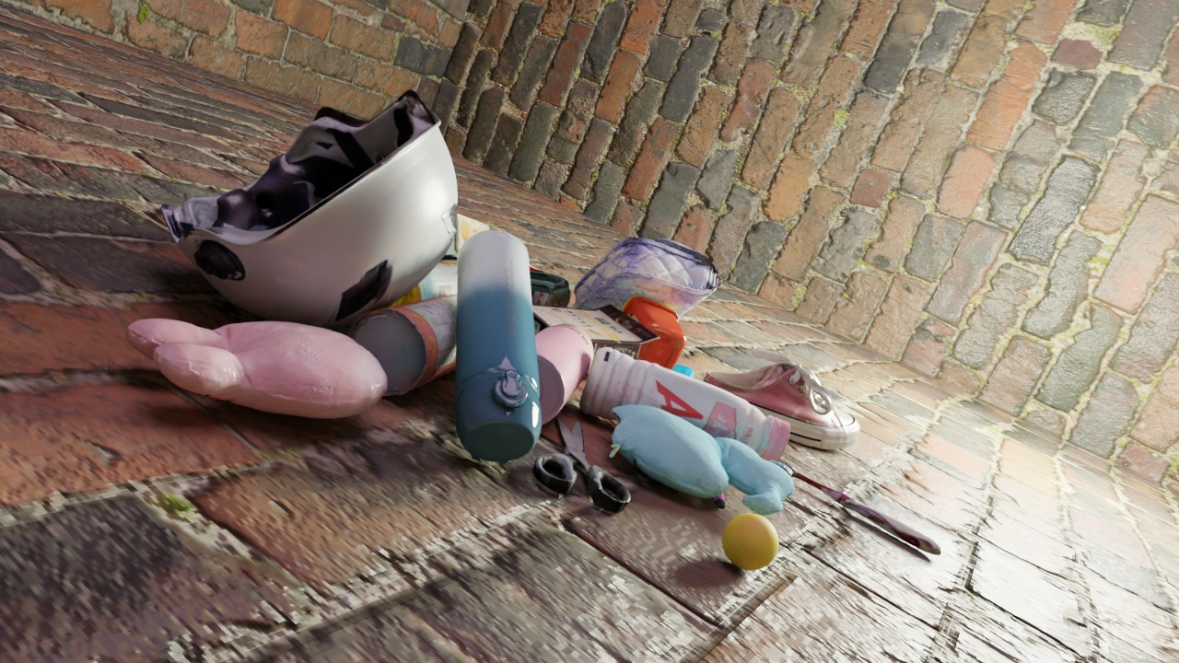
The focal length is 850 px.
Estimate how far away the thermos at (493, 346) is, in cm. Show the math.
Opposite edges: (497, 230), (497, 462)
Actual size across the view ≈ 18.2 cm
Size in the image = 462 - 230 = 232 px
Distance = focal length · actual size / size in the image = 850 · 18.2 / 232 = 66.7 cm
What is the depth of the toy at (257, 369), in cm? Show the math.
Opposite edges: (130, 344), (386, 375)
Actual size across the view ≈ 16.8 cm
Size in the image = √((386 - 130)² + (375 - 344)²) = 258 px
Distance = focal length · actual size / size in the image = 850 · 16.8 / 258 = 55.3 cm
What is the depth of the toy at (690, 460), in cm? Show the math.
Opposite edges: (612, 410), (794, 485)
Actual size across the view ≈ 17.0 cm
Size in the image = √((794 - 612)² + (485 - 410)²) = 197 px
Distance = focal length · actual size / size in the image = 850 · 17.0 / 197 = 73.4 cm
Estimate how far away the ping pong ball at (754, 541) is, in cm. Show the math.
Opposite edges: (721, 541), (779, 541)
Actual size across the view ≈ 4.2 cm
Size in the image = 779 - 721 = 58 px
Distance = focal length · actual size / size in the image = 850 · 4.2 / 58 = 61.6 cm
